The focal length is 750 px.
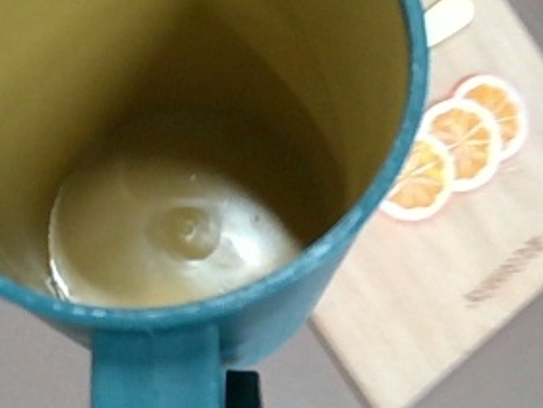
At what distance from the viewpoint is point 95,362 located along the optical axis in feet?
0.352

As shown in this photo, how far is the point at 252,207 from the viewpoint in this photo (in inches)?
7.73

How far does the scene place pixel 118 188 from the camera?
0.194 meters

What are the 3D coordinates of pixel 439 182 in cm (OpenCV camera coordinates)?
(10.4, -1.4, 47.3)

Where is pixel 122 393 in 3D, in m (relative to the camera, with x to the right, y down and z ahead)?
(-0.021, 0.027, 0.106)

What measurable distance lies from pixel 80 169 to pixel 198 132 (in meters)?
0.033

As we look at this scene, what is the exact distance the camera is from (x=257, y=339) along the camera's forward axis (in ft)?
0.447

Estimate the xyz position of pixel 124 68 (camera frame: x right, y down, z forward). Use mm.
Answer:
(-34, -32, 172)

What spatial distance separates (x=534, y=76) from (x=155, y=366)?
46.4 cm

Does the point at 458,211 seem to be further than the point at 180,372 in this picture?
Yes

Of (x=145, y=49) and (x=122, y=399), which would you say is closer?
(x=122, y=399)

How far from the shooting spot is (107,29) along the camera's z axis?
0.511ft

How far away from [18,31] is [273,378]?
33.6 cm

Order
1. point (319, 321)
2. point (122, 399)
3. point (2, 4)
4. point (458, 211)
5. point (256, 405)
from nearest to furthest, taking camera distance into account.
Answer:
point (122, 399), point (2, 4), point (256, 405), point (319, 321), point (458, 211)

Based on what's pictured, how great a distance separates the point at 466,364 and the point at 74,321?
0.422 metres

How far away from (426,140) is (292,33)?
1.087 feet

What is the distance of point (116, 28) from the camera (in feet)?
0.513

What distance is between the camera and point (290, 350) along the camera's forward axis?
44.5 cm

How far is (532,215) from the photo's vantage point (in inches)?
19.57

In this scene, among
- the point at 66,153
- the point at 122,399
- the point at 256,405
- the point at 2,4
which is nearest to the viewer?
the point at 122,399

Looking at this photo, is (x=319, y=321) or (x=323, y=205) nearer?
(x=323, y=205)

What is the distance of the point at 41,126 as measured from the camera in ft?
0.541

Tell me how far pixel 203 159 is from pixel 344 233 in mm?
100
